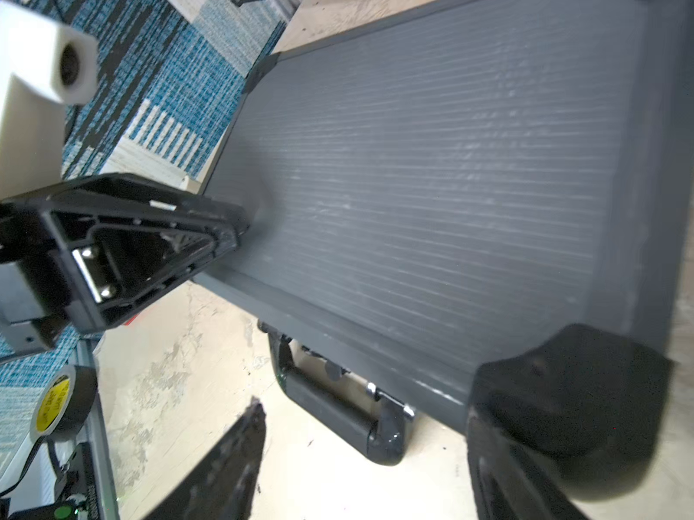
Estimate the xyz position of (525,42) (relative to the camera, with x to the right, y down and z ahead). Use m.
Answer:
(0.084, -0.095, 0.131)

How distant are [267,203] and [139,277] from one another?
0.277 feet

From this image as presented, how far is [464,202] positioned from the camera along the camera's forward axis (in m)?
0.12

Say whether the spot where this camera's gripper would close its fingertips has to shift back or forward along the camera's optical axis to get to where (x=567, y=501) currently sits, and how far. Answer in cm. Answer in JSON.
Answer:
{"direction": "back", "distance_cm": 3.6}

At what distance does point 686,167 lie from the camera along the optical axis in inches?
3.37

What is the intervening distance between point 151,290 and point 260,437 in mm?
129

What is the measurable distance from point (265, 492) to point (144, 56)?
606 mm

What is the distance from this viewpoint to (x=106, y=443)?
0.43 m

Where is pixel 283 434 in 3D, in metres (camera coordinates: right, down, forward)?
(-0.054, 0.144, 0.263)

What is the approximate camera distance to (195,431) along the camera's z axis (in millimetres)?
330

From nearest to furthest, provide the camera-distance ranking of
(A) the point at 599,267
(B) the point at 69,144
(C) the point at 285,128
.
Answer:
1. (A) the point at 599,267
2. (C) the point at 285,128
3. (B) the point at 69,144

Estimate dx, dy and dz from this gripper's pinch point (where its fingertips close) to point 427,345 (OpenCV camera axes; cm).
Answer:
(2.5, -1.9, 1.8)

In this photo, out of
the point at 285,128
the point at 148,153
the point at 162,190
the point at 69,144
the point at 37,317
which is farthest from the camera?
the point at 148,153

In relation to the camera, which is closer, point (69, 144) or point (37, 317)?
point (37, 317)

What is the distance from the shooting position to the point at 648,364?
0.08m

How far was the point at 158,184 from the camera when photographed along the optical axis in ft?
0.65

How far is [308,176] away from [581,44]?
0.479 ft

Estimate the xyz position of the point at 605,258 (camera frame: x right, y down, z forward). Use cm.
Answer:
(8.3, 0.0, 8.8)

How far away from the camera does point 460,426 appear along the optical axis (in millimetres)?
100

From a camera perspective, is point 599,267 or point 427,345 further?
point 427,345

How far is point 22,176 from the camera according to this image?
0.15 meters

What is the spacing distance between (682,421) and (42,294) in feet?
1.03

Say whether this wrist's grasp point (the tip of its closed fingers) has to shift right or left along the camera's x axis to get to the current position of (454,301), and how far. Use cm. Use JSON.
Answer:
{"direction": "right", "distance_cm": 3.6}

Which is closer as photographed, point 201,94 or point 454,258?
point 454,258

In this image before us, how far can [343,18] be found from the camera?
0.43 metres

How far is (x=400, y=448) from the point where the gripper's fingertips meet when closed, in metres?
0.11

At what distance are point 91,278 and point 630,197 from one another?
0.23 meters
